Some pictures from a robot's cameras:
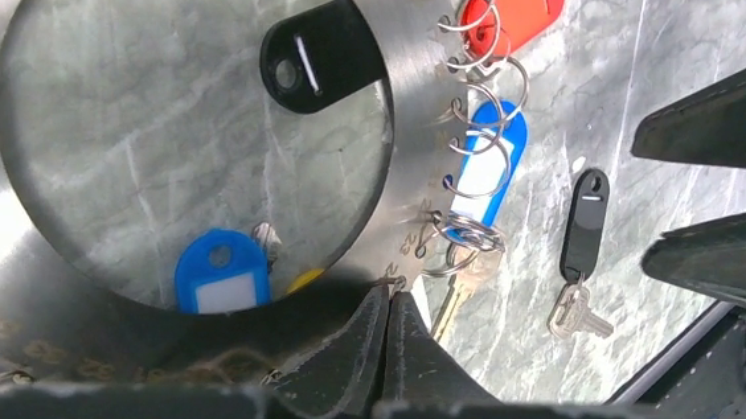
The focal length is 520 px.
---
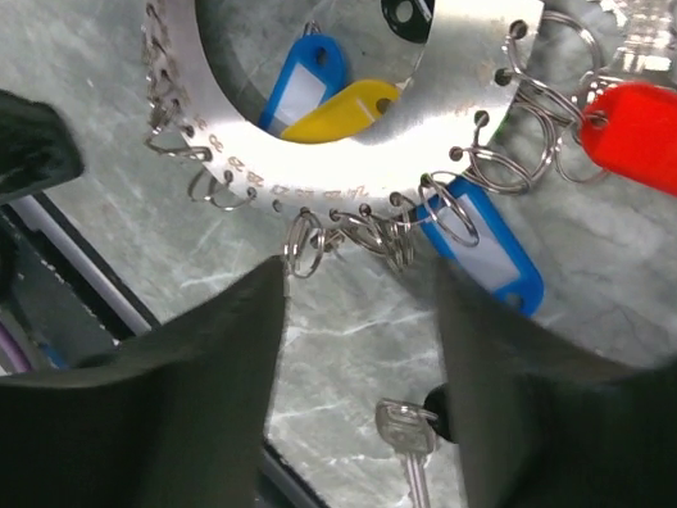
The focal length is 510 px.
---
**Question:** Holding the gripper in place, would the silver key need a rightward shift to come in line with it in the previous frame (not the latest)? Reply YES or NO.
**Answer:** NO

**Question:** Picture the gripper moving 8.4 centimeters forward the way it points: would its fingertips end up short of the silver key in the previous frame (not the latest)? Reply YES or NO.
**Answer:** NO

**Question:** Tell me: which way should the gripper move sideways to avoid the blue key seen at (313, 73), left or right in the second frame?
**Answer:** Right

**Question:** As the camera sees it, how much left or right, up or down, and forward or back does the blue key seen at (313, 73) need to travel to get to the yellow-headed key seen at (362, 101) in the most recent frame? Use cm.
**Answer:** Right: 1.5 centimeters; down: 1.1 centimeters; back: 0.8 centimeters

